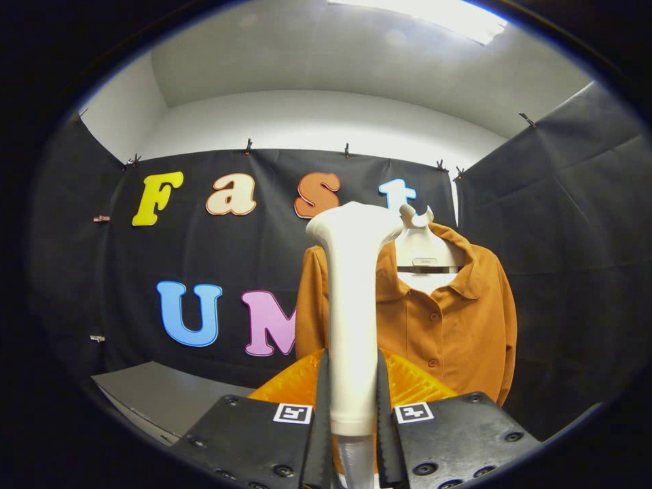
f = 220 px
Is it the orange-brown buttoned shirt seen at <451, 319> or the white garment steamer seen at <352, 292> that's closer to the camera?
white garment steamer
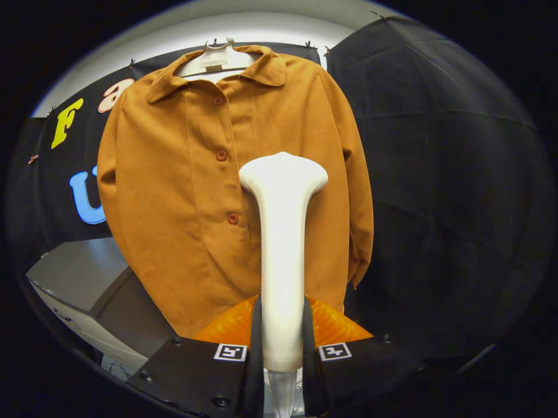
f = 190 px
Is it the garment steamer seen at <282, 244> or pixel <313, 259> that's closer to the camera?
garment steamer seen at <282, 244>
